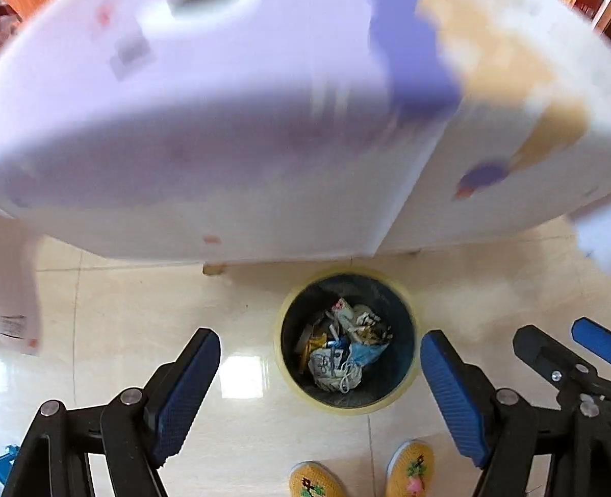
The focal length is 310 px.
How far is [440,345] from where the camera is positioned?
0.093 m

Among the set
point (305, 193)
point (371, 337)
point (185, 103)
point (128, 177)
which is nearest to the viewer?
point (185, 103)

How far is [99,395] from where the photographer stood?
2.014 feet

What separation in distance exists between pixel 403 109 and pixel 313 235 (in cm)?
10.4

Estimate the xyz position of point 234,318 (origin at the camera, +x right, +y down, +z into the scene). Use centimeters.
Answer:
(-16.7, 16.3, 71.5)

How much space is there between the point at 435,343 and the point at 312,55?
101 mm

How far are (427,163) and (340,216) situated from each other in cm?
5.8

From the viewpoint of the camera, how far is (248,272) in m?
0.755

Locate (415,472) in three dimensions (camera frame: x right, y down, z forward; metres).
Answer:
(0.229, 0.487, 0.521)

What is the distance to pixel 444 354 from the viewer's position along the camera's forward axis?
0.087 meters

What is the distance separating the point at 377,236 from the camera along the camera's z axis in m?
0.199

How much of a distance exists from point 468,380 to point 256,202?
4.63 inches

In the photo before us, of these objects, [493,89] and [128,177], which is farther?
[128,177]

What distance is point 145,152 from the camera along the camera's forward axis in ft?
0.346

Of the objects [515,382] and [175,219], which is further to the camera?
[515,382]

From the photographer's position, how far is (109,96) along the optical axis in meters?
0.082

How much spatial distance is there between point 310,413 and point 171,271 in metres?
0.482

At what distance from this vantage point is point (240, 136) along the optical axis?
106 mm

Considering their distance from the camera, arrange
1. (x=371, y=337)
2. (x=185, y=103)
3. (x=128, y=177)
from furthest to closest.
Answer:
1. (x=371, y=337)
2. (x=128, y=177)
3. (x=185, y=103)

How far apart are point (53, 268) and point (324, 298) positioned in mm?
821

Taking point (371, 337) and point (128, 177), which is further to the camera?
point (371, 337)

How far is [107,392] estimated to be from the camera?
62.0 centimetres

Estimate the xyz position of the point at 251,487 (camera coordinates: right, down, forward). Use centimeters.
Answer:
(-13.4, 55.5, 57.1)
